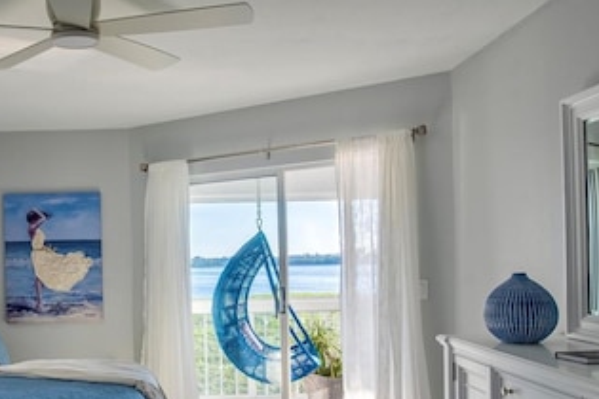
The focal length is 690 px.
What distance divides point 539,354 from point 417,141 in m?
2.08

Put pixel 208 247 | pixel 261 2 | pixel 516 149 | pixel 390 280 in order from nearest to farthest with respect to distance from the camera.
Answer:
pixel 261 2, pixel 516 149, pixel 390 280, pixel 208 247

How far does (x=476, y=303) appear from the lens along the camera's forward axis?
3818mm

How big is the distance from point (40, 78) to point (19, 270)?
184 centimetres

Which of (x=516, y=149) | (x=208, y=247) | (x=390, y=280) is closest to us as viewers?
(x=516, y=149)

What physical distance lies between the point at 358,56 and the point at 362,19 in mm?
563

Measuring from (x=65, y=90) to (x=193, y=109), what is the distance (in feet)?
3.24

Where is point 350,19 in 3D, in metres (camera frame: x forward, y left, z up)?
(3.17, -0.20, 0.77)

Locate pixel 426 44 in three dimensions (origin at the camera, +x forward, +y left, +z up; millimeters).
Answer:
(3632, -597, 745)

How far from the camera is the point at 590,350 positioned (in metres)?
2.40

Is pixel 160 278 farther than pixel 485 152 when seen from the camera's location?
Yes

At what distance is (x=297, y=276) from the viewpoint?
15.4ft

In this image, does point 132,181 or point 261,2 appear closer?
point 261,2

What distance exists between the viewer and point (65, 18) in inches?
94.7

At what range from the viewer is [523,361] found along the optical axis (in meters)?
2.28

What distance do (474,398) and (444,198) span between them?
1667 millimetres

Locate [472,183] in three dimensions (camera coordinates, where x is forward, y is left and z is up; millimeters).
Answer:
(3888, -888, 72)

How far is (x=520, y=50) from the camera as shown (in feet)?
11.1

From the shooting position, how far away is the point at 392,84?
14.2 ft

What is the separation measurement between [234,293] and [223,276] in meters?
0.15

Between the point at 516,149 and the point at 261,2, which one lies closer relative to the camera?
the point at 261,2

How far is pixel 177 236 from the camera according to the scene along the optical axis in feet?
15.7

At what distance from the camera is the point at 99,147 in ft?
16.7
